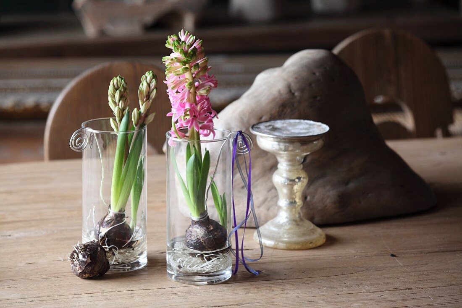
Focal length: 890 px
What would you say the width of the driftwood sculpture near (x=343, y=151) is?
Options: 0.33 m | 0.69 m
0.33 m
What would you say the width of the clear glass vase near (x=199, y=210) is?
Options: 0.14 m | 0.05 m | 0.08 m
0.08 m
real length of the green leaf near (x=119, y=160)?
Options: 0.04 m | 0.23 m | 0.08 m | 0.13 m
0.13 m
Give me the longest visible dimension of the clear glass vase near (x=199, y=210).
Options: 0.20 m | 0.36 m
0.20 m
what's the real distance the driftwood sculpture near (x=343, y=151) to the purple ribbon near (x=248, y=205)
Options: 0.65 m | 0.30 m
0.30 m
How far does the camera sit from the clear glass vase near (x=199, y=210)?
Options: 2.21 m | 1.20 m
1.20 m
